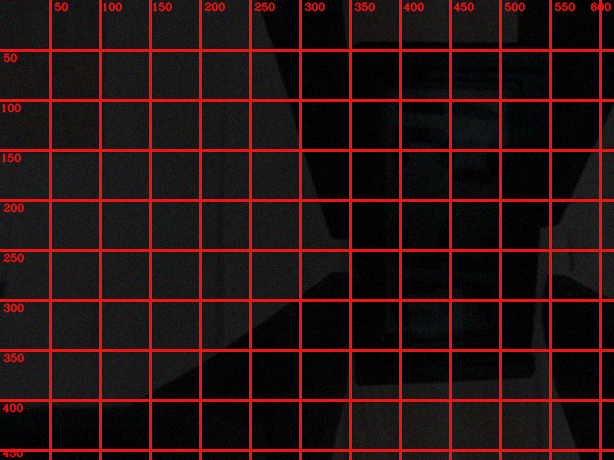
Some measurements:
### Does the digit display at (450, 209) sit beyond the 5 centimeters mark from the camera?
yep

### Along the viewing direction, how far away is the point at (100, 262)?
21.8 centimeters

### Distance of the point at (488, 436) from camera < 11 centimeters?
nope

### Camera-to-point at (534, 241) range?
9.5 centimeters

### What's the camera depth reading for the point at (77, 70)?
22.0 centimeters

